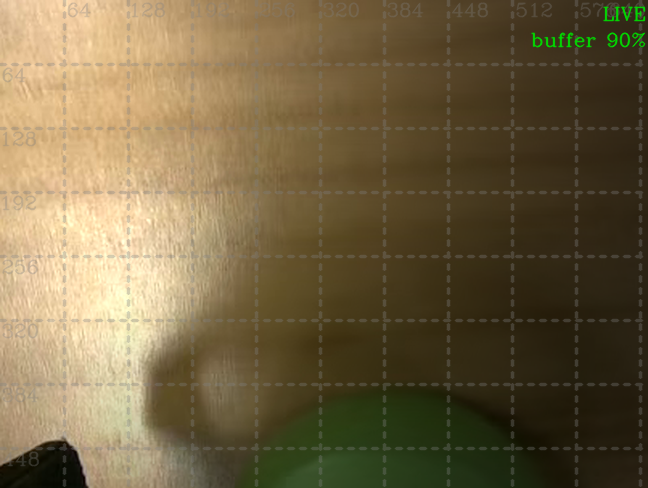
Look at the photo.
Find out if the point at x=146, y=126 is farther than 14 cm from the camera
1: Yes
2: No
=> 2: No
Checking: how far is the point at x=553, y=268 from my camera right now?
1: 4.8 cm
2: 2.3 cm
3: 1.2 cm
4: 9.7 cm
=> 4: 9.7 cm
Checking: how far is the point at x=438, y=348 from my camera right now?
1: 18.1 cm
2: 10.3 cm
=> 2: 10.3 cm
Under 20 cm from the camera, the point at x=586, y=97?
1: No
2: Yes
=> 2: Yes
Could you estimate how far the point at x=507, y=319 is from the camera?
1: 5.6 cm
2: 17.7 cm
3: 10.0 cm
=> 3: 10.0 cm
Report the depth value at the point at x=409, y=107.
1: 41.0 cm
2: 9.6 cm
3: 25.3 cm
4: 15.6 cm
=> 2: 9.6 cm
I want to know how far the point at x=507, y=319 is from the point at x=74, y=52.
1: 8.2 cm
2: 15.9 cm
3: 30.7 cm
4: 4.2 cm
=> 1: 8.2 cm
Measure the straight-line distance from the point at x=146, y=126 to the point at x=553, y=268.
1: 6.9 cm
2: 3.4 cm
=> 1: 6.9 cm
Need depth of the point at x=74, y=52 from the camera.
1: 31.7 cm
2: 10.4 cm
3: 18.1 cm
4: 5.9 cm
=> 2: 10.4 cm
